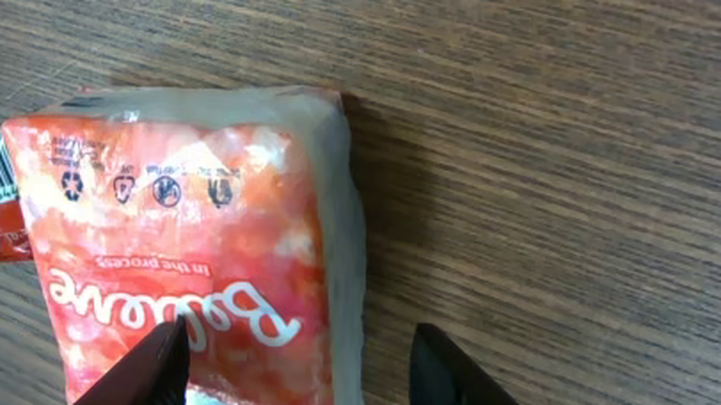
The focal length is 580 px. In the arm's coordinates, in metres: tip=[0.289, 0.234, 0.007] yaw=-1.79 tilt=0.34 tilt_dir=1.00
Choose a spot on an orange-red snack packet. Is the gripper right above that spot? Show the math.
Orange-red snack packet: at (190, 201)
Spot straight below the gripper: (296, 350)
Gap right in the picture ≈ -0.013 m
Gap up in the picture ≈ 0.029 m
Picture right, in the arm's axes = (cos(yaw), sin(yaw)) = (cos(-1.79), sin(-1.79)) = (-0.217, -0.976)
Picture up, in the arm's axes = (-sin(yaw), cos(yaw)) = (0.976, -0.217)
Move = gap right · picture right + gap up · picture up = -0.013 · (-0.217, -0.976) + 0.029 · (0.976, -0.217) = (0.031, 0.006) m
Goal = tip + move = (0.289, 0.234) + (0.031, 0.006) = (0.320, 0.240) m
Distance to move = √(0.031² + 0.006²) = 0.032 m
Lined up (within 0.02 m)? 0.032 ≥ 0.02, so no
